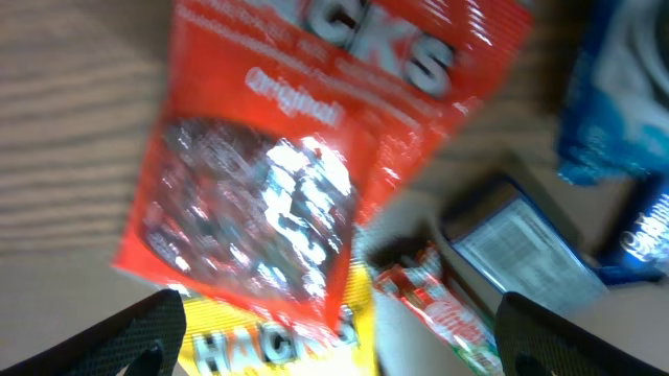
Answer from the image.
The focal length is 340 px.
To land the fingertips on the yellow packet, translate the gripper 5.3 centimeters to the left, 8.4 centimeters down and 5.5 centimeters forward.
